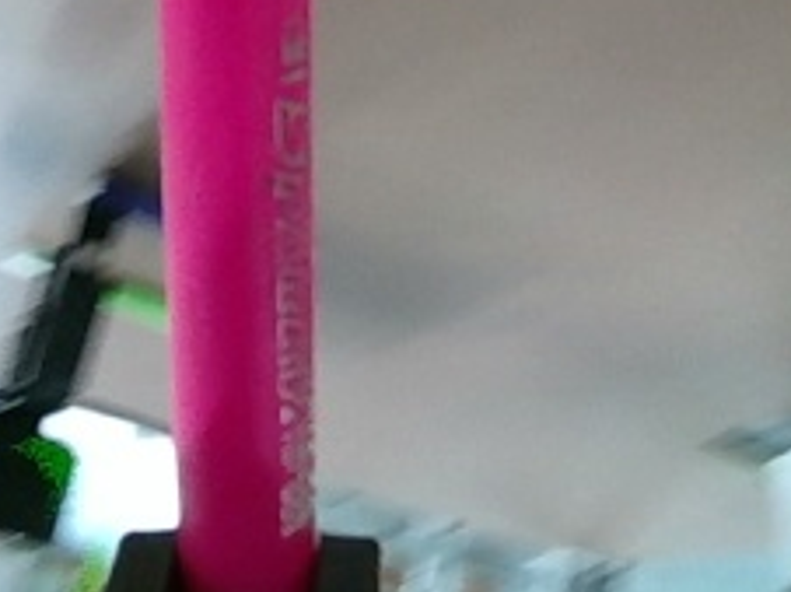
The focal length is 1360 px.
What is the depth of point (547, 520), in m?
1.311
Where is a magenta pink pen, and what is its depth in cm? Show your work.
Location: (243, 89)
Edges: (158, 89), (309, 88)
Size in pixels = √((309 − 158)² + (89 − 88)²) = 151 px
Actual size ≈ 1.5 cm
Depth = focal length × actual size ÷ size in pixels = 1360 × 1.5 ÷ 151 = 13.5 cm
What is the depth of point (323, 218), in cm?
71.9
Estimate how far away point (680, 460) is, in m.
1.004
